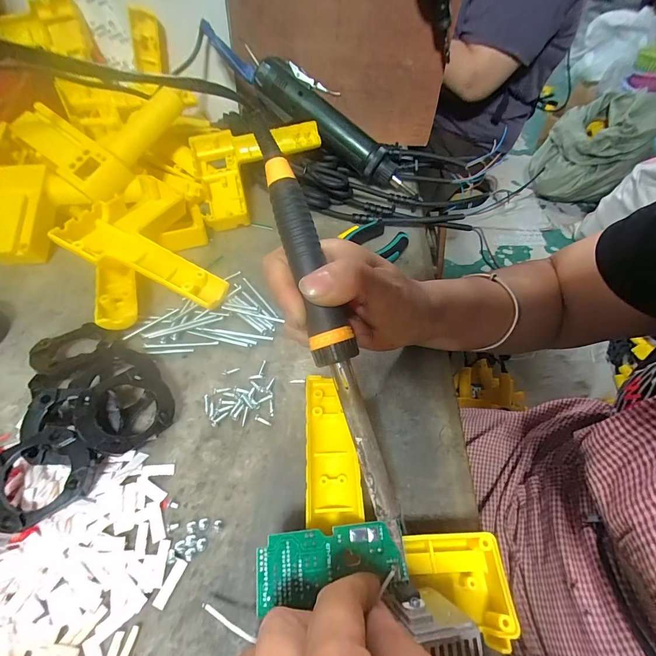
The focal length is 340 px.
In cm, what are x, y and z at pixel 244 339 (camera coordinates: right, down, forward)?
(-7.2, 1.0, 29.4)

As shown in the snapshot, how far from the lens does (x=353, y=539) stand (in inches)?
7.11

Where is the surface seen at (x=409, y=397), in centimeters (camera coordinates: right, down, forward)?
(6.4, 5.5, 26.8)

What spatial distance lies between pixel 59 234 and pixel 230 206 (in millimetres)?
165

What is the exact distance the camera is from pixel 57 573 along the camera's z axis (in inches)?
7.57

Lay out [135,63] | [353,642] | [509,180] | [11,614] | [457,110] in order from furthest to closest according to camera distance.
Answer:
1. [509,180]
2. [457,110]
3. [135,63]
4. [11,614]
5. [353,642]

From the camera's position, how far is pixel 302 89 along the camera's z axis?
40.1 centimetres

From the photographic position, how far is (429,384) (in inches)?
10.82

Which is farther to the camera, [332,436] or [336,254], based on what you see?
[332,436]

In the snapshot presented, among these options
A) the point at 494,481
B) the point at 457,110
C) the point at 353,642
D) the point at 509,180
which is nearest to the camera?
the point at 353,642

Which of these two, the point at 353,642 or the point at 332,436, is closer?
the point at 353,642

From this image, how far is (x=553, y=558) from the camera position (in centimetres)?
29.9

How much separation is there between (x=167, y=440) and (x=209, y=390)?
1.79 inches

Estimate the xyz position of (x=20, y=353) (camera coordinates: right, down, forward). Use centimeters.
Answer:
(-26.0, 2.2, 28.7)

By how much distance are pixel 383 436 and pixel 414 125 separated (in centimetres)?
49.3

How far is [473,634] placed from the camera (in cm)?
14.7

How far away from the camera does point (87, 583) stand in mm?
191

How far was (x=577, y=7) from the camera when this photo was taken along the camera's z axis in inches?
28.35

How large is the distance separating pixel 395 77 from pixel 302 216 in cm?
42.7

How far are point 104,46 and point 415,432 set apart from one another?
0.61 m

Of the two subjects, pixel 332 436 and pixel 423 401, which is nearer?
pixel 332 436

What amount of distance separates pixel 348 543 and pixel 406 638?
0.05 m

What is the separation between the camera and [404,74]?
469 mm
